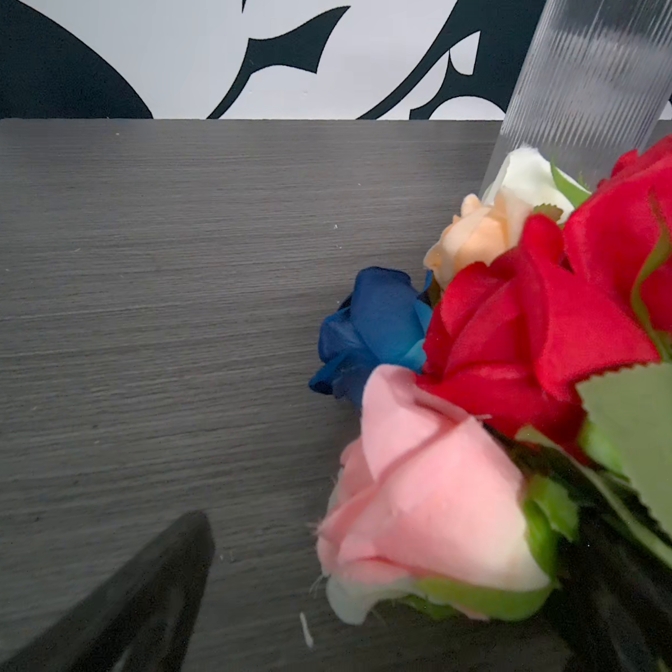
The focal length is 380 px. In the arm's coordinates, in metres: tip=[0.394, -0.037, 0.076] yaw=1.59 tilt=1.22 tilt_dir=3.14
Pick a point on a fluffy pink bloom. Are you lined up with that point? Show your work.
Fluffy pink bloom: pixel (424, 516)
Where the gripper would land if it went straight down: (381, 538)
Gap right in the picture ≈ 0.008 m
Gap up in the picture ≈ -0.001 m
Picture right, in the arm's axes = (cos(yaw), sin(yaw)) = (cos(1.59), sin(1.59)) = (-0.019, 1.000)
Picture up, in the arm's axes = (-sin(yaw), cos(yaw)) = (-1.000, -0.019)
Move = gap right × picture right + gap up × picture up = 0.008 × (-0.019, 1.000) + (-0.001) × (-1.000, -0.019) = (0.001, 0.008) m
New position = tip + move = (0.394, -0.037) + (0.001, 0.008) = (0.395, -0.029) m
Distance to move = √(0.001² + 0.008²) = 0.008 m
Lined up (within 0.02 m)? 0.008 < 0.02, so yes
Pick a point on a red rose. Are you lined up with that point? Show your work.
Red rose: pixel (611, 229)
Where the gripper would land if it went straight down: (381, 538)
Gap right in the picture ≈ 0.058 m
Gap up in the picture ≈ 0.057 m
Picture right, in the arm's axes = (cos(yaw), sin(yaw)) = (cos(1.59), sin(1.59)) = (-0.019, 1.000)
Picture up, in the arm's axes = (-sin(yaw), cos(yaw)) = (-1.000, -0.019)
Move = gap right × picture right + gap up × picture up = 0.058 × (-0.019, 1.000) + 0.057 × (-1.000, -0.019) = (-0.058, 0.057) m
New position = tip + move = (0.394, -0.037) + (-0.058, 0.057) = (0.336, 0.020) m
Distance to move = √((-0.058)² + 0.057²) = 0.081 m
Lined up (within 0.02 m)? 0.081 ≥ 0.02, so no
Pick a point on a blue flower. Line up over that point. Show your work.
Blue flower: pixel (376, 332)
Where the gripper would land if it went straight down: (381, 538)
Gap right in the picture ≈ -0.002 m
Gap up in the picture ≈ 0.064 m
Picture right, in the arm's axes = (cos(yaw), sin(yaw)) = (cos(1.59), sin(1.59)) = (-0.019, 1.000)
Picture up, in the arm's axes = (-sin(yaw), cos(yaw)) = (-1.000, -0.019)
Move = gap right × picture right + gap up × picture up = -0.002 × (-0.019, 1.000) + 0.064 × (-1.000, -0.019) = (-0.064, -0.003) m
New position = tip + move = (0.394, -0.037) + (-0.064, -0.003) = (0.330, -0.040) m
Distance to move = √((-0.064)² + (-0.003)²) = 0.064 m
Lined up to begin with (within 0.02 m)? 0.064 ≥ 0.02, so no
